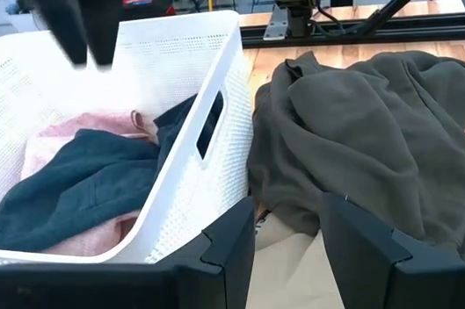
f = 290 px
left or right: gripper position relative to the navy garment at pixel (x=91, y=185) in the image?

Right

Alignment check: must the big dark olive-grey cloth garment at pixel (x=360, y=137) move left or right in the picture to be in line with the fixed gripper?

Left

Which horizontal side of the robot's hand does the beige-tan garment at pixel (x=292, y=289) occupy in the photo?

Right

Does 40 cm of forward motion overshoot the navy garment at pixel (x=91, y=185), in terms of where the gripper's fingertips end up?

Yep

